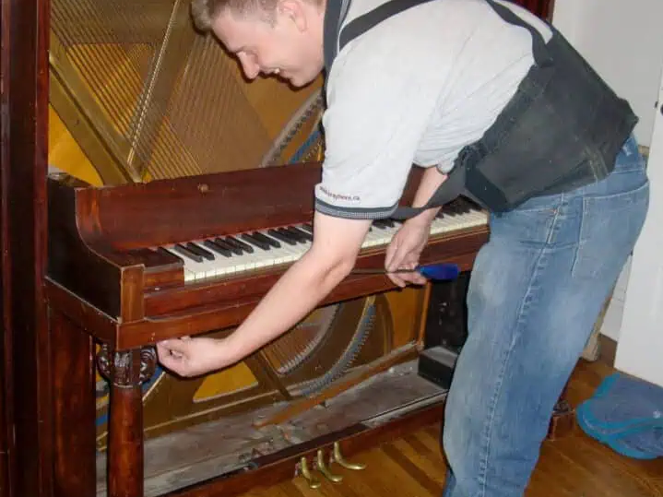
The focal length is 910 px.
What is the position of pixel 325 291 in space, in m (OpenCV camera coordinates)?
(-0.01, 0.07, 1.49)

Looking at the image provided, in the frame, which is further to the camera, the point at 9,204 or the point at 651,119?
the point at 651,119

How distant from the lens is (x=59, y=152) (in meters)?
2.04

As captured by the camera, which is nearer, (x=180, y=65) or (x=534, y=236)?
(x=534, y=236)

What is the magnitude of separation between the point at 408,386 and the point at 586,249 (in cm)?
138

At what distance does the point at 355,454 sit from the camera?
8.67 feet

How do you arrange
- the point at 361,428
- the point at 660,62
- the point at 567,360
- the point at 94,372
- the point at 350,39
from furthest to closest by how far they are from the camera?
1. the point at 660,62
2. the point at 361,428
3. the point at 94,372
4. the point at 567,360
5. the point at 350,39

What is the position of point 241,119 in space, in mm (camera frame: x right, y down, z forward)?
(-222, -317, 2241)

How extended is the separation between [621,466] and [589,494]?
0.23 meters

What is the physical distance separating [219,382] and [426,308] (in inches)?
31.2

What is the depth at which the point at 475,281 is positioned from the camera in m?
1.69

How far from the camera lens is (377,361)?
114 inches

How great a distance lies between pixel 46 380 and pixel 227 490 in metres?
0.58

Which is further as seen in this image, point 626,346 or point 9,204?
point 626,346

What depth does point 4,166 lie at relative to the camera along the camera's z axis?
1903 millimetres

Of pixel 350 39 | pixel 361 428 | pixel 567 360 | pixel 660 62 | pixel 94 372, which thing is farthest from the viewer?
pixel 660 62

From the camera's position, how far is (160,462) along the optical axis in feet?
7.80

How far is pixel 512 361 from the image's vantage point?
1641mm

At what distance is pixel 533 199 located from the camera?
5.25 ft

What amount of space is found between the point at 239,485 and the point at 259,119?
0.93 metres

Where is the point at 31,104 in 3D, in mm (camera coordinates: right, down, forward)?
(-584, -281, 1791)

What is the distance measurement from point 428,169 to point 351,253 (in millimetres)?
698

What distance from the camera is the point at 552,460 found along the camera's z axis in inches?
109
